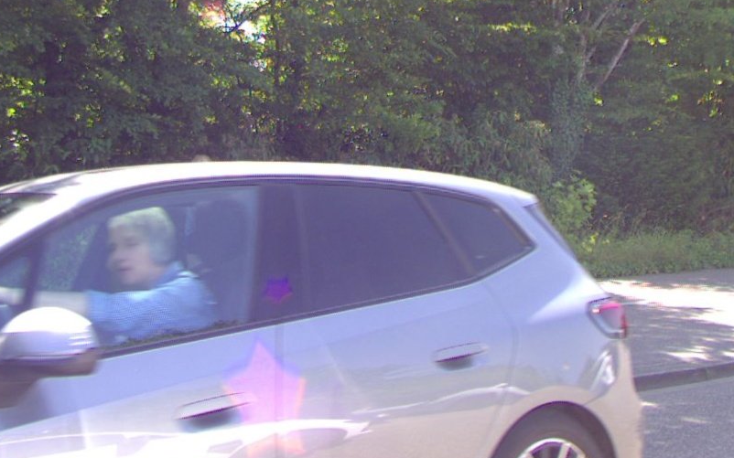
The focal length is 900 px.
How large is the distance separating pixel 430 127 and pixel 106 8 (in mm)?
5211

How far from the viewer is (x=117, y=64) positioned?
1100cm

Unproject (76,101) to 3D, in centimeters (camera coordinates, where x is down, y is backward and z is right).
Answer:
(-163, -1163, -391)

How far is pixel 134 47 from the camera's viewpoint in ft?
37.6

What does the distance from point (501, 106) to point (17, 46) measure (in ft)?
28.9

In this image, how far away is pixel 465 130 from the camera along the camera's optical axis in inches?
579

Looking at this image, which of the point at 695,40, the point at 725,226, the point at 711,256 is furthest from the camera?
the point at 695,40

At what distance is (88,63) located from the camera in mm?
11115

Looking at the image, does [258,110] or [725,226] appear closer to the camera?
[258,110]

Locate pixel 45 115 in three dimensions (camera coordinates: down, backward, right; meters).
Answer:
(-1.29, -10.34, -3.86)

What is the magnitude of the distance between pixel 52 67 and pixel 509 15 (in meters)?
8.18

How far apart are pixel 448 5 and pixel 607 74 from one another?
5.11 m

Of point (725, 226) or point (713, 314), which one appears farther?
point (725, 226)

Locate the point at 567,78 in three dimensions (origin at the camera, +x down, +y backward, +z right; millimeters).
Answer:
(-2727, -17281, 3679)

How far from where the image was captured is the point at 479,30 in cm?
1580

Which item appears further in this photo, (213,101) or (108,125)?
(213,101)

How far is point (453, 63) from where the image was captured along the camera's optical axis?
1605 centimetres

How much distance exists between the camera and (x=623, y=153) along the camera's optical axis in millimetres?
16400

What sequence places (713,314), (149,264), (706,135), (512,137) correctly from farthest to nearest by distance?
(706,135)
(512,137)
(713,314)
(149,264)

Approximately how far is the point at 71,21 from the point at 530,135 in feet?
26.4

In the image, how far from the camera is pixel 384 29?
633 inches

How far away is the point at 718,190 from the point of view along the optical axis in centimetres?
1846

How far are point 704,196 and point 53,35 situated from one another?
1316 centimetres
